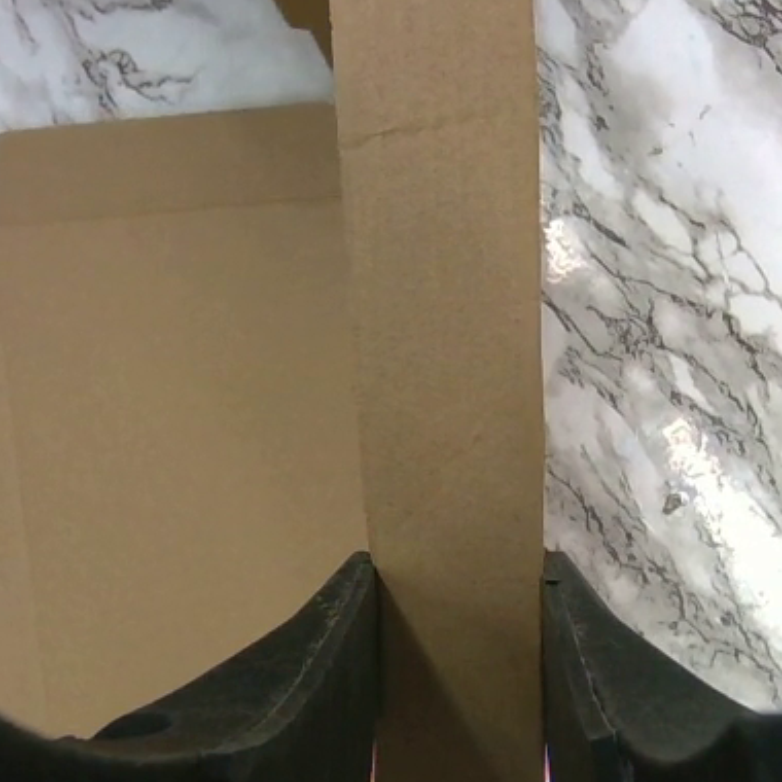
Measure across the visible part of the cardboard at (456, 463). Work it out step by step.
Physical size ≈ 2.8 cm
Opposite edges: (363, 468), (542, 459)
Apparent size = √((542 - 363)² + (468 - 459)²) = 179 px
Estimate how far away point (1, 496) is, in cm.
26.8
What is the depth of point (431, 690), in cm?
13.2
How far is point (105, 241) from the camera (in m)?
0.26
